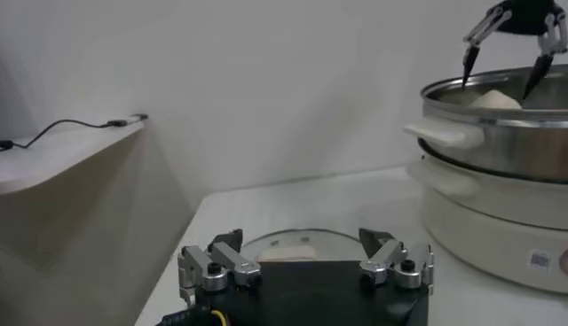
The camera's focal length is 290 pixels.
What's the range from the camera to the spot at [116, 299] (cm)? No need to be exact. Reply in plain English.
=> The spot at [116, 299] has a depth from the camera of 88 cm.
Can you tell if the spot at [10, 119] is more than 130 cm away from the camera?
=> Nope
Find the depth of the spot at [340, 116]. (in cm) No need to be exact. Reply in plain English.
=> Judging by eye, the spot at [340, 116] is 67 cm from the camera.
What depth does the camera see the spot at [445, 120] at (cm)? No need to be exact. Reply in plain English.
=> In camera coordinates, the spot at [445, 120] has a depth of 34 cm.
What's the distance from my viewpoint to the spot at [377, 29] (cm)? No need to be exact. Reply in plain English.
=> The camera sees the spot at [377, 29] at a depth of 60 cm.
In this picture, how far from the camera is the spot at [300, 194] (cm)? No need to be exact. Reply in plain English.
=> Looking through the camera, the spot at [300, 194] is about 66 cm away.
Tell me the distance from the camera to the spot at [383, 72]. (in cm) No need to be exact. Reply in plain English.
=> From the viewpoint of this photo, the spot at [383, 72] is 63 cm away.
